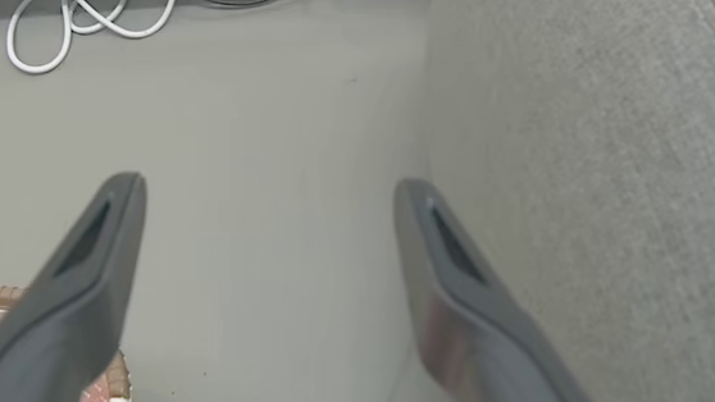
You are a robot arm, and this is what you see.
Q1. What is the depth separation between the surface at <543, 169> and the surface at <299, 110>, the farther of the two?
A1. 0.395 meters

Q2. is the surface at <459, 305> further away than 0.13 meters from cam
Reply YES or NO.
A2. NO

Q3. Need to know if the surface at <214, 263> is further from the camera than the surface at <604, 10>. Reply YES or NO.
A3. YES

